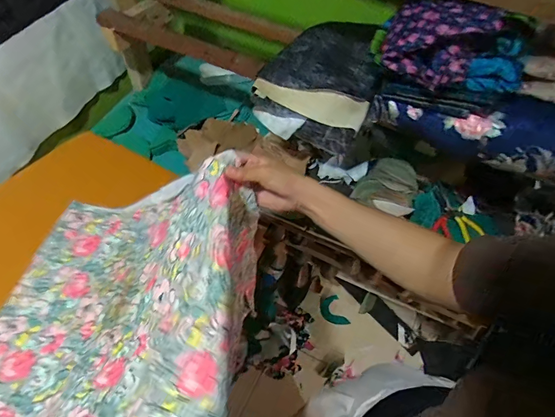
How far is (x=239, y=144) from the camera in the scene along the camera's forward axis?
91.9 cm

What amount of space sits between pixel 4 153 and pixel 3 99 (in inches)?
4.48

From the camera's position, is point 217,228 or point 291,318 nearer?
point 217,228

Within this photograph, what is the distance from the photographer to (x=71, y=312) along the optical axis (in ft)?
1.881

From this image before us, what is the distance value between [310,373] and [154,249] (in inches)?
32.91

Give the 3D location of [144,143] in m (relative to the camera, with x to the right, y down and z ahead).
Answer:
(-0.320, -0.157, 0.909)

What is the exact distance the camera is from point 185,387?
373 millimetres

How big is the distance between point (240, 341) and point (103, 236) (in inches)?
27.05

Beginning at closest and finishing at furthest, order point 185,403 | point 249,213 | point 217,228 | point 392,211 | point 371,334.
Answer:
1. point 185,403
2. point 217,228
3. point 249,213
4. point 392,211
5. point 371,334

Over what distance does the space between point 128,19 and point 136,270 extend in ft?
1.729

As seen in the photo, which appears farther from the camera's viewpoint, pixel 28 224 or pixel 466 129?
pixel 28 224

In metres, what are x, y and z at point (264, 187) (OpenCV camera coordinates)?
(-0.017, -0.027, 0.482)

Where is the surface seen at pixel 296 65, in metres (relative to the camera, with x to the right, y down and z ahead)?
(0.035, -0.265, 0.696)

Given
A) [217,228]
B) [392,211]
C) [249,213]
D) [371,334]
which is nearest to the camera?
[217,228]

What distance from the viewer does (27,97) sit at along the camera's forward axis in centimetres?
79.6

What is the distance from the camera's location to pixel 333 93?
66.4 cm

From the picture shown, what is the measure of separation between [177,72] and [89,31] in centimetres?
25.7

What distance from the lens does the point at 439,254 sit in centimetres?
40.8

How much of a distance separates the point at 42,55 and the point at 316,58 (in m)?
0.562

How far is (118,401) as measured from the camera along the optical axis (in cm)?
42.5

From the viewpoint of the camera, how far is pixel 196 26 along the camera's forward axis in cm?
111.0

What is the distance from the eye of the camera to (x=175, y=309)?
1.470ft
